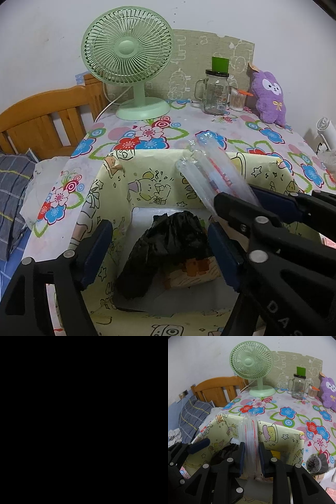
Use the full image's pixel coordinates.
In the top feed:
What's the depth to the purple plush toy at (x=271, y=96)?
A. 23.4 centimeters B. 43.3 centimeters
B. 43.3 centimeters

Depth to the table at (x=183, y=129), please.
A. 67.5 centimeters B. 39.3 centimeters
B. 39.3 centimeters

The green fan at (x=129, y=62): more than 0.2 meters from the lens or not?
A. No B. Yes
B. Yes

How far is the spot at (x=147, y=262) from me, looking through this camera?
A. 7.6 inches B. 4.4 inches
B. 4.4 inches

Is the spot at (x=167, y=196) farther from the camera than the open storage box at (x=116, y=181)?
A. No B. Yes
B. Yes

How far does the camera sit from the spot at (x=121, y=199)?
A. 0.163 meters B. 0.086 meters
A. 0.163 meters

